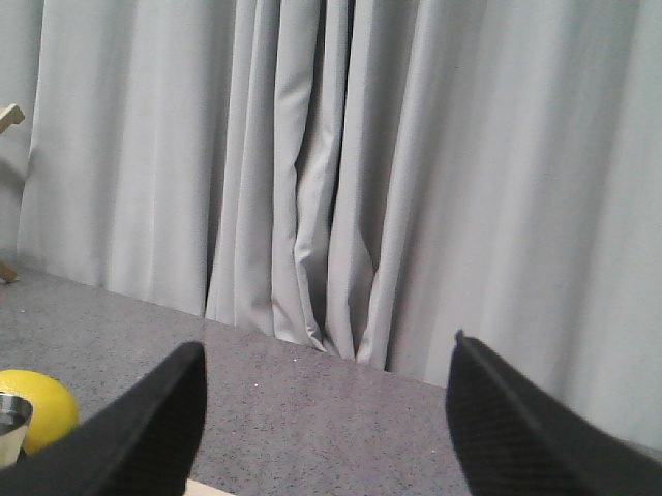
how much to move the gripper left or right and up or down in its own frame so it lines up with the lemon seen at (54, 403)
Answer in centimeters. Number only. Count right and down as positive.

(-20.9, 18.2)

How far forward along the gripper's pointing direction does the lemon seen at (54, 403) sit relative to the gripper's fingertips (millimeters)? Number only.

221

